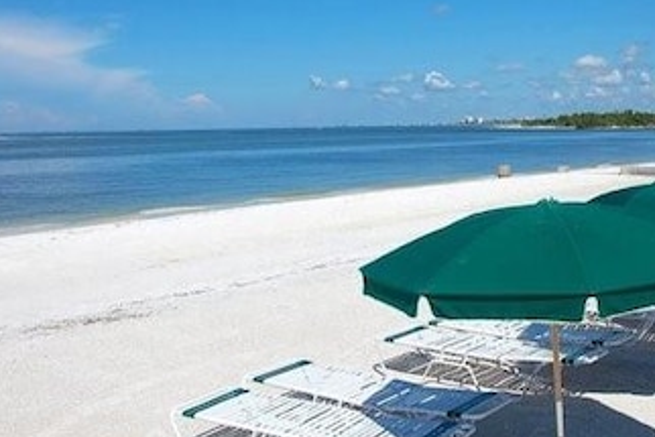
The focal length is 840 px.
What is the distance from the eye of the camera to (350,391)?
587 centimetres

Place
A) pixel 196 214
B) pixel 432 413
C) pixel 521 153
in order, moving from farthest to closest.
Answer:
pixel 521 153 → pixel 196 214 → pixel 432 413

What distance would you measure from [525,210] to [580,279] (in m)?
0.75

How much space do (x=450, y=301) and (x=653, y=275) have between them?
106 centimetres

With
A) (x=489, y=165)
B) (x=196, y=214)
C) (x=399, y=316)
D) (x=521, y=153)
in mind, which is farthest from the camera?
(x=521, y=153)

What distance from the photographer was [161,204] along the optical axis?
29629 mm

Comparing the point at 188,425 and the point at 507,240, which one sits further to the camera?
the point at 188,425

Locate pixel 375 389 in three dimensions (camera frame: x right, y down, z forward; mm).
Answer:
(341, 1195, 5902)

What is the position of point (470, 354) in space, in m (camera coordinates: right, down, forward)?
(1.18, 1.12, 6.85)

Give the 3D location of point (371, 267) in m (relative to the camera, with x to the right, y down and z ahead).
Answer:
(0.26, 0.29, 4.96)

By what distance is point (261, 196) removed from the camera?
3237 centimetres

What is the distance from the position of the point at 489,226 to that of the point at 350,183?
111 ft

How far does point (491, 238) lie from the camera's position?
4.52 m

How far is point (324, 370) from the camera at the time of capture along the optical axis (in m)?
6.45

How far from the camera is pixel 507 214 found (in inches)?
187

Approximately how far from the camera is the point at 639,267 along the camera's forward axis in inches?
166

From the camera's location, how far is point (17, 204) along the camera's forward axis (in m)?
30.6

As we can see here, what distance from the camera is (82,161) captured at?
69457mm

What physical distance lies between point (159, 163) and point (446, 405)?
2338 inches

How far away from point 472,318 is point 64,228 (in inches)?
749

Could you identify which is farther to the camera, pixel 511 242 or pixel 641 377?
pixel 641 377

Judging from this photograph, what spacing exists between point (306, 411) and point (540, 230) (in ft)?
6.85
